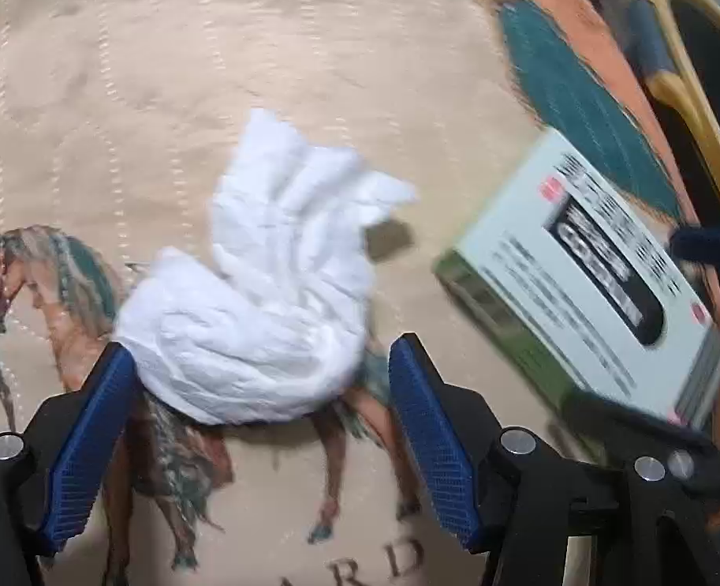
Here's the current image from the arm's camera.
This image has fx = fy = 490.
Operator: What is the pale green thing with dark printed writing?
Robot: It is a box with printed text on it.
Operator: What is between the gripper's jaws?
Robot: a crumpled white tissue
Operator: Which lies at a shorter distance from the camera: the surface at 7,428 or the surface at 656,21?
Robot: the surface at 7,428
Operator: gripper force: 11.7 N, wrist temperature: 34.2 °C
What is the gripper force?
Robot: The gripper force is 11.7 N.
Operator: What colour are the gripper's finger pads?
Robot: dark blue
Operator: Estimate the distance from the camera to the crumpled tissue near 272,306. Measure in centimeters.
Robot: 12.0 cm
